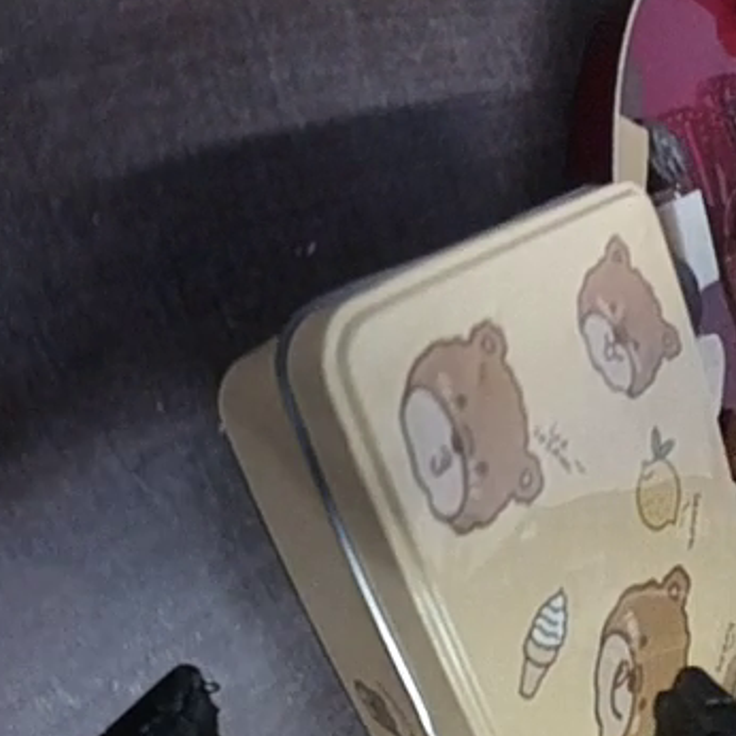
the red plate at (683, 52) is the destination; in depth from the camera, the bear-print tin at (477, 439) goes farther
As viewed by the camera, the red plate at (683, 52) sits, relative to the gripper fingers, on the right.
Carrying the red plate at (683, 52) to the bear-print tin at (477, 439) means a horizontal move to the left in the frame.
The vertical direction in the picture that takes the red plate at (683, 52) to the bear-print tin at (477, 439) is down.
